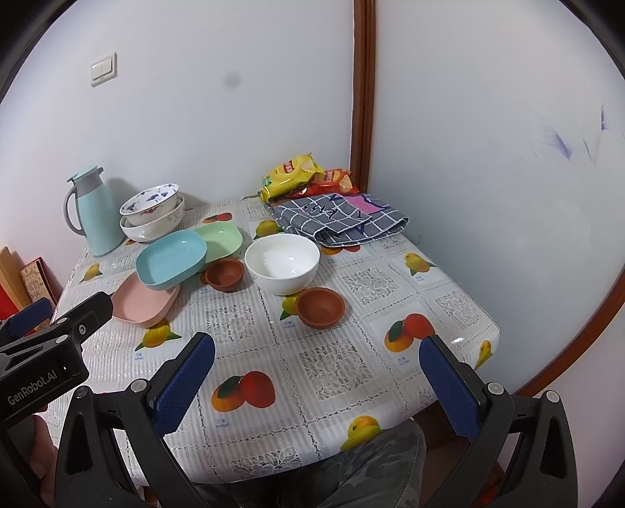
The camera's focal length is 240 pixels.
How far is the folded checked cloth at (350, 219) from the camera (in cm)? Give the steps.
Real size ≈ 29.4 cm
Opposite edges: (278, 223), (406, 216)
Size in pixels = √((406 − 278)² + (223 − 216)²) = 128 px
Distance = focal length × real size ÷ size in pixels = 240 × 29.4 ÷ 128 = 55.1 cm
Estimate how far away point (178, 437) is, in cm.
20.0
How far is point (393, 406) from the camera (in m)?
0.251
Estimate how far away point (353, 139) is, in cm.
75.4
